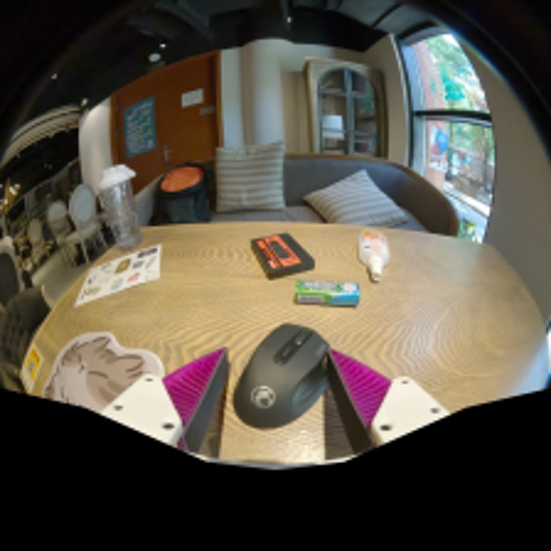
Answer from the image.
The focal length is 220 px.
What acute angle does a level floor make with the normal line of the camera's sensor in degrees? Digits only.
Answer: 35
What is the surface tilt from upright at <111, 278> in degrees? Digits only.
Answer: 90
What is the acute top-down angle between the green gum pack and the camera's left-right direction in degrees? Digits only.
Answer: 10
